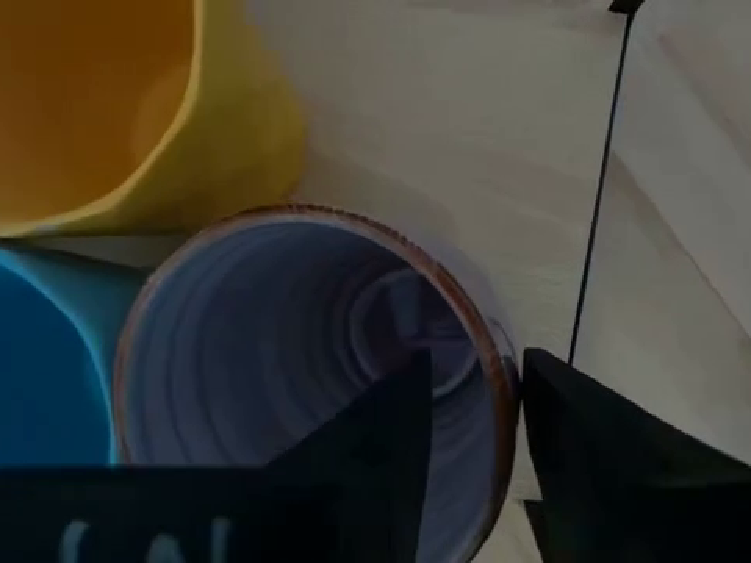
Input: How far apart sideways are the gripper tips and the blue mug @ (32, 305), and in what direction in metres?
Output: 0.144 meters to the left
Input: How far in front of the tool tip does the blue mug @ (32, 305) sit along the gripper's pointing direction, ignoring sideways offset in metres?
Output: around 0.055 meters
